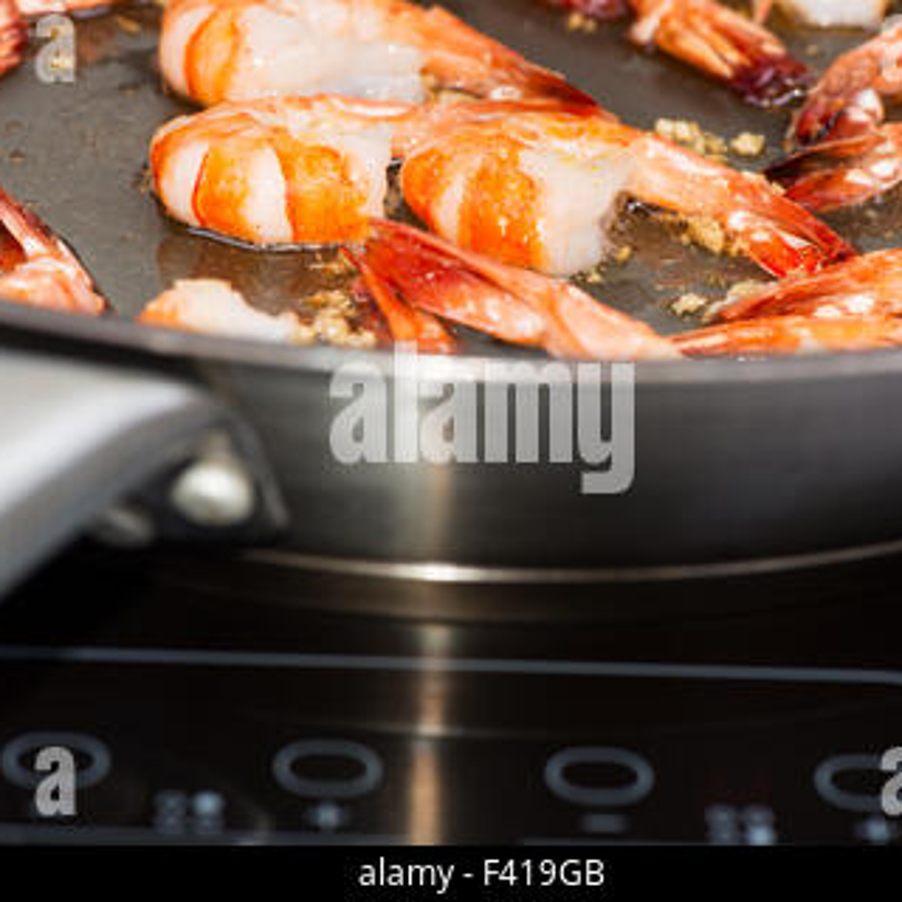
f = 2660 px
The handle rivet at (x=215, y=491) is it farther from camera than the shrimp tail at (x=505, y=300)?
No
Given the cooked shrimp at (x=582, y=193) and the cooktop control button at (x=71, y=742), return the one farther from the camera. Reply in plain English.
The cooked shrimp is the farther one.
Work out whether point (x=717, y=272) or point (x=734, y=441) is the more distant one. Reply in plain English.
Point (x=717, y=272) is further away.
